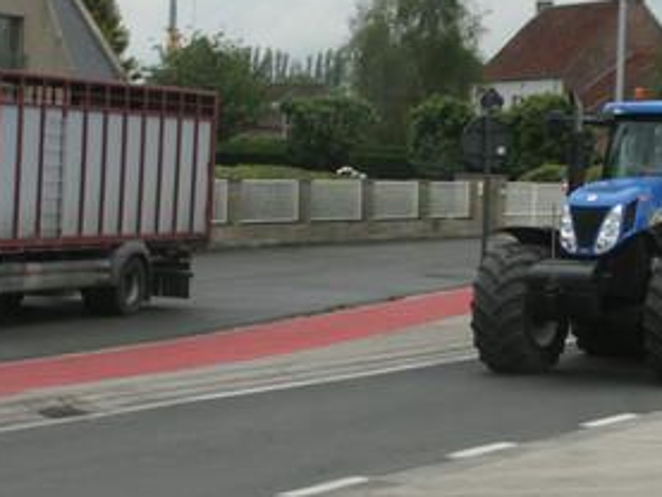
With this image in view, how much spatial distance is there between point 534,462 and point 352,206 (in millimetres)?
29125

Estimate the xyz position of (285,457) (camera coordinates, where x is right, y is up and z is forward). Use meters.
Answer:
(-0.30, -1.41, 11.60)

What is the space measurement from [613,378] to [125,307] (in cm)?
810

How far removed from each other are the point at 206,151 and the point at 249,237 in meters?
12.4

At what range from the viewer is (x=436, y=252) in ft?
124

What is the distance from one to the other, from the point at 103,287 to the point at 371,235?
19048 mm

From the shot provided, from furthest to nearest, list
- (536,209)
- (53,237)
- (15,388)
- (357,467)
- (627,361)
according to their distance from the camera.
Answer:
1. (536,209)
2. (53,237)
3. (627,361)
4. (15,388)
5. (357,467)

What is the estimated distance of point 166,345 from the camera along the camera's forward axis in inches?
761

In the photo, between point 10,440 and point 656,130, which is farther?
point 656,130

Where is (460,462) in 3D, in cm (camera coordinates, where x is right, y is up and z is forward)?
(85, -142, 1131)

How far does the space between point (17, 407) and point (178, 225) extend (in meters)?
9.77

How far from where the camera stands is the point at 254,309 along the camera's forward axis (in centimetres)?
2384

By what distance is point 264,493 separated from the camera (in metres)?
10.2

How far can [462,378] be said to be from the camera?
16.6 meters

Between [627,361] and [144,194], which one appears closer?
[627,361]

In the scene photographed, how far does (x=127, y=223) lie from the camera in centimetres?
2249

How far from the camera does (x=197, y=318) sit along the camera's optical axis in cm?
2237

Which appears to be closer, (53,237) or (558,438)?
(558,438)

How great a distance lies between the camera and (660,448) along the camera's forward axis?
11893 mm

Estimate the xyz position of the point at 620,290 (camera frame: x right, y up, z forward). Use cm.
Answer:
(275, -40, 1616)

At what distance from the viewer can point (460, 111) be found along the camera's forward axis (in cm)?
6988

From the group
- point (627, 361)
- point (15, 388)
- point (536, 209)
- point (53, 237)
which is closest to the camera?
point (15, 388)

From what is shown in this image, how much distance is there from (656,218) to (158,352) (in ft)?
18.4
